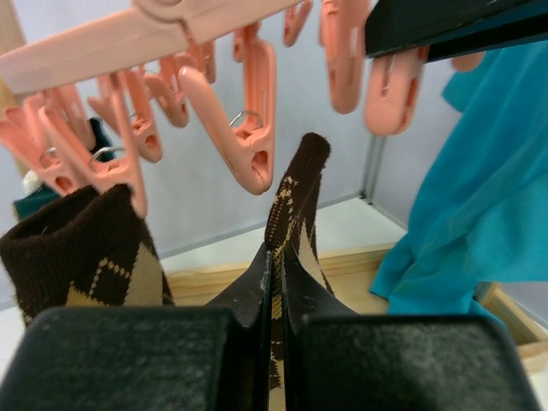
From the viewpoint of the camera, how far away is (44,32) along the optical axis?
0.393 metres

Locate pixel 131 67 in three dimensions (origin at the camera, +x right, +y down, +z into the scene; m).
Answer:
(-0.053, -0.050, 0.120)

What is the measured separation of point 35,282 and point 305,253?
0.378ft

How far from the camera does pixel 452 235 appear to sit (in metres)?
0.358

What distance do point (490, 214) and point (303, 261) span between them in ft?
0.779

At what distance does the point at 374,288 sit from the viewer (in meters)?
0.539

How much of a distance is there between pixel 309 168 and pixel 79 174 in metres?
0.111

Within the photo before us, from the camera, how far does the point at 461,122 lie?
49.1cm

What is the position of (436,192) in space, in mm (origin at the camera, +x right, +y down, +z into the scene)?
(255, -24, 542)

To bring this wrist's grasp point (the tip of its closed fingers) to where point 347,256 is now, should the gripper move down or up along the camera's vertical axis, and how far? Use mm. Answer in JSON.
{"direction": "down", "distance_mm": 64}

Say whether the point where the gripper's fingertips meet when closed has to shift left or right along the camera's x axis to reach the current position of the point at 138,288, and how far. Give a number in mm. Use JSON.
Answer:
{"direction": "left", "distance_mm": 70}

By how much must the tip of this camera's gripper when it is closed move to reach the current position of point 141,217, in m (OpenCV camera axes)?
(-0.067, -0.013, 0.017)

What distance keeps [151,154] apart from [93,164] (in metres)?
0.062

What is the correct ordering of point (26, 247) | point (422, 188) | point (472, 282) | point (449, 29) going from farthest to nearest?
point (422, 188) > point (472, 282) > point (26, 247) > point (449, 29)

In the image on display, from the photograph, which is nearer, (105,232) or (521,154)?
(105,232)

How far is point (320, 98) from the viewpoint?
65.2 centimetres

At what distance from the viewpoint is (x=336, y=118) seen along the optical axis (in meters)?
0.698

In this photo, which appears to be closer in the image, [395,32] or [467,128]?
[395,32]

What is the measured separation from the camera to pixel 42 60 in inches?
5.04

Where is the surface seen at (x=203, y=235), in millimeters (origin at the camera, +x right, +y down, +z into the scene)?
(-149, 56, 663)

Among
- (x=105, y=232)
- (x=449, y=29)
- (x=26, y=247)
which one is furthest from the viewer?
(x=105, y=232)

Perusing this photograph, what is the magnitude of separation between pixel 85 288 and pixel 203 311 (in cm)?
13.4

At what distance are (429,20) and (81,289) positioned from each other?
16.3 cm

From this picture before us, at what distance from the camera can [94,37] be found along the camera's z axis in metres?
0.117

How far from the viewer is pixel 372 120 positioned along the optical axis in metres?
0.125

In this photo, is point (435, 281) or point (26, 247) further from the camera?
point (435, 281)

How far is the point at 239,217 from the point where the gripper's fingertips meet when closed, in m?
0.548
